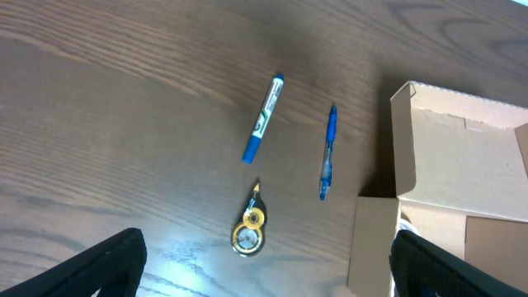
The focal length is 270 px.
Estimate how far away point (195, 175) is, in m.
0.372
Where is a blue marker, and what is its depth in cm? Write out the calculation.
Location: (265, 115)
Edges: (246, 161), (281, 74)
Size in pixels = √((281 - 246)² + (161 - 74)²) = 94 px
Physical size ≈ 13.9 cm
Distance from the camera = focal length · physical size / size in pixels = 270 · 13.9 / 94 = 39.9 cm
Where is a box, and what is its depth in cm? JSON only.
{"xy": [460, 131], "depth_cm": 33.9}
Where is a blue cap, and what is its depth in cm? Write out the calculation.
Location: (252, 148)
Edges: (246, 161), (256, 137)
Size in pixels = √((256 - 246)² + (161 - 137)²) = 26 px
Physical size ≈ 3.7 cm
Distance from the camera = focal length · physical size / size in pixels = 270 · 3.7 / 26 = 38.4 cm
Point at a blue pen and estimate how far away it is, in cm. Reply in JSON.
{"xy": [325, 184], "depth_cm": 39.3}
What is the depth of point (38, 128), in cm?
35.1
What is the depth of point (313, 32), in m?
0.428
